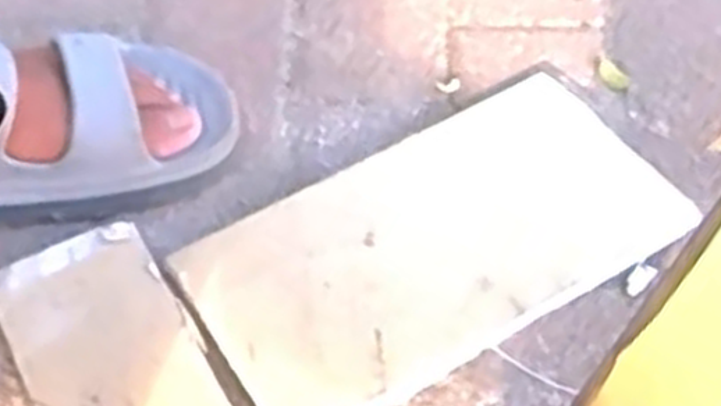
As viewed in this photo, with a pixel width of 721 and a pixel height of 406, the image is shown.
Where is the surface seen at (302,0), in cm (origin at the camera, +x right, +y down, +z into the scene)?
(-3.8, -13.4, 72.6)

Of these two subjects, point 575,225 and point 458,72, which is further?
point 458,72

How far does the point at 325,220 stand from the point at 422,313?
8.2 centimetres

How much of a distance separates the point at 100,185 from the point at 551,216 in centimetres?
24.5

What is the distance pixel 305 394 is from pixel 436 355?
2.65 inches

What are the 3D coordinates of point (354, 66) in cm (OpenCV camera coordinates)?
(-0.4, -8.6, 68.7)

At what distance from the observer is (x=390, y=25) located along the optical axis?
70.6cm

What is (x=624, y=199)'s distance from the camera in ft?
1.948

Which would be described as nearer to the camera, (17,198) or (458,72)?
(17,198)

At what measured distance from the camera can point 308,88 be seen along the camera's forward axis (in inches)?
26.61

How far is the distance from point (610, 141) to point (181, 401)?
28.3cm

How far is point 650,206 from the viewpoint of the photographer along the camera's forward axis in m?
0.591

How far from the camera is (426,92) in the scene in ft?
2.192

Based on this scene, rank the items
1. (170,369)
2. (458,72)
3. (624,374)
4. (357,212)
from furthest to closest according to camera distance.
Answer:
(458,72) > (357,212) > (170,369) > (624,374)

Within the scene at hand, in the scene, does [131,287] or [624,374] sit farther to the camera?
[131,287]

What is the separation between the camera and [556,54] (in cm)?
68.6

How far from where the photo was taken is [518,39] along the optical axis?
0.695m

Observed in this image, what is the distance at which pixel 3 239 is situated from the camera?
0.600 meters

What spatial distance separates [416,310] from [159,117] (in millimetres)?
182

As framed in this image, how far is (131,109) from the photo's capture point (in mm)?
591

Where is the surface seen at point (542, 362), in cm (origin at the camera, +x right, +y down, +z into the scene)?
(9.1, 8.0, 54.4)

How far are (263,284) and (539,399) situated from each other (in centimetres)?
15.3

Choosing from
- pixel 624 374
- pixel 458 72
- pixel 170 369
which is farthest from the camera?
pixel 458 72
